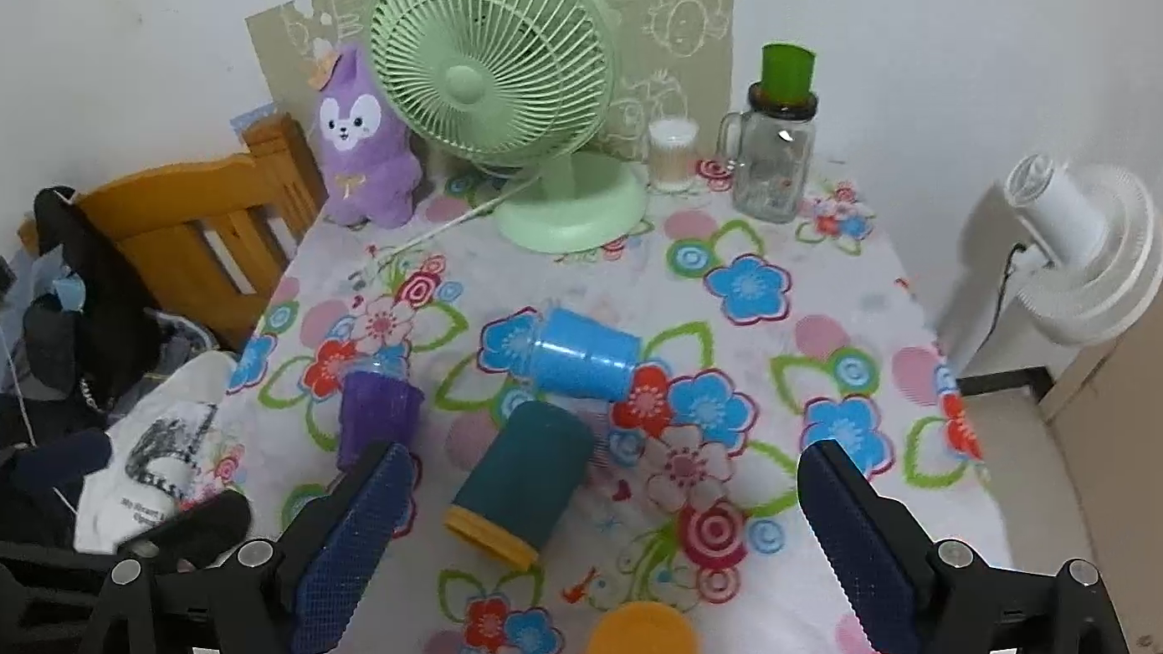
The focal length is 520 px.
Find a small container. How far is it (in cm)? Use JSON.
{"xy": [673, 155], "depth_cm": 55.7}
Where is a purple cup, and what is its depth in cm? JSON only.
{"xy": [378, 414], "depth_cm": 34.8}
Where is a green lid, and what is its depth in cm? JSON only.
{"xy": [787, 74], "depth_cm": 43.0}
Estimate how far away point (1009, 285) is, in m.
0.588
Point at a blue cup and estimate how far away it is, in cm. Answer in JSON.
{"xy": [583, 353], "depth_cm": 37.6}
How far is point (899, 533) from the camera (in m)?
0.072
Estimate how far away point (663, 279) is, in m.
0.499
